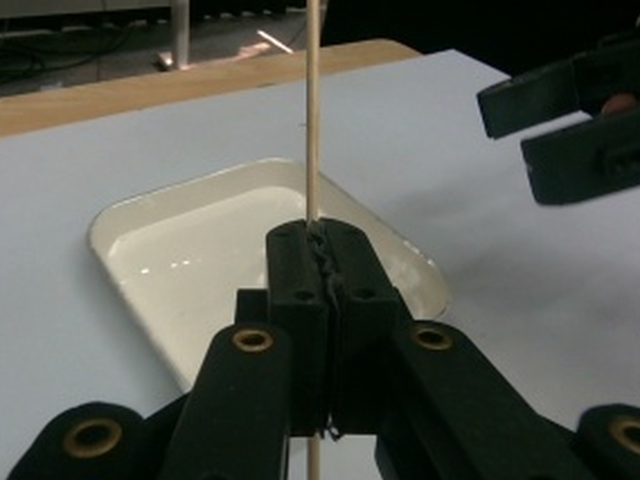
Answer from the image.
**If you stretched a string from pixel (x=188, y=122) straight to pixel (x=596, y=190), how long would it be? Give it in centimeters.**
29.5

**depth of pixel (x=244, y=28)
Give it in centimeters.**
226.5

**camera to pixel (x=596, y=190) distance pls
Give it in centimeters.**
15.8

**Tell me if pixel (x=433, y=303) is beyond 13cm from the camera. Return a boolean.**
True

